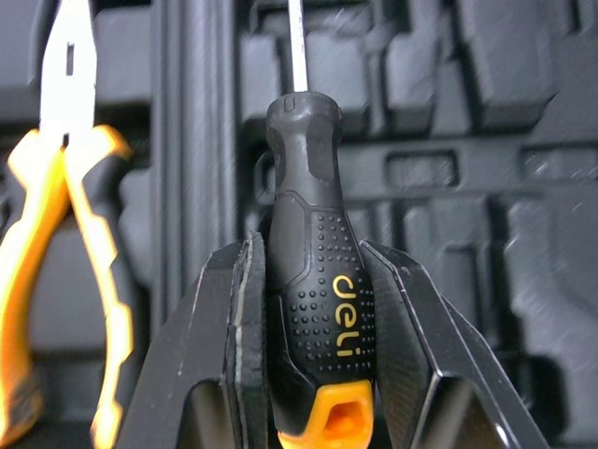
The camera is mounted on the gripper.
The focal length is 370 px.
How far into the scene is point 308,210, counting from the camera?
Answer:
8.3 cm
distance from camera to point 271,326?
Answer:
7.5 cm
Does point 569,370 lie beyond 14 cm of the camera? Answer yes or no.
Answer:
no
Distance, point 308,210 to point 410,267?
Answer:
2.6 cm
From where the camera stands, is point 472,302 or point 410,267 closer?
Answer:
point 410,267
